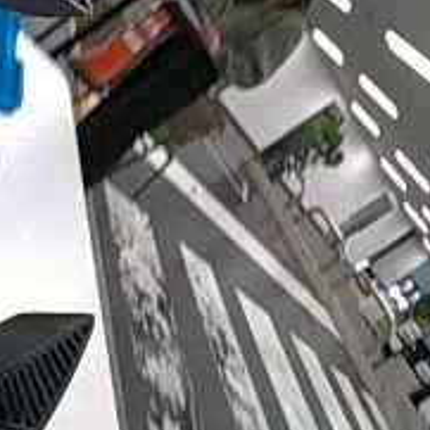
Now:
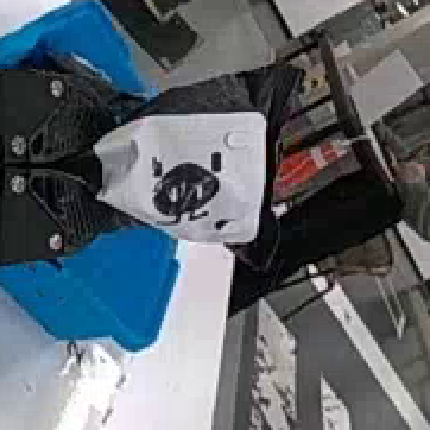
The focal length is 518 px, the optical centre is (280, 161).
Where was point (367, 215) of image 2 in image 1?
[188, 74]
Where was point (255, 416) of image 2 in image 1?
[125, 281]
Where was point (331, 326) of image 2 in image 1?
[179, 198]
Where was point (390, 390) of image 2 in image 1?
[245, 246]
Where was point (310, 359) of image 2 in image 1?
[165, 229]
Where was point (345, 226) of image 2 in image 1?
[173, 90]
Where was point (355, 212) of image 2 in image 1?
[179, 74]
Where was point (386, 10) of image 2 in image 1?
out of view
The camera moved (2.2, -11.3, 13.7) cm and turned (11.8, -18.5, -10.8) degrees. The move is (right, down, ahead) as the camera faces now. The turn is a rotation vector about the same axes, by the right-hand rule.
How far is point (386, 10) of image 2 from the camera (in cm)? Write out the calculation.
In image 1: out of view, so can't triangulate
Depth by eye ≈ 706.7 cm
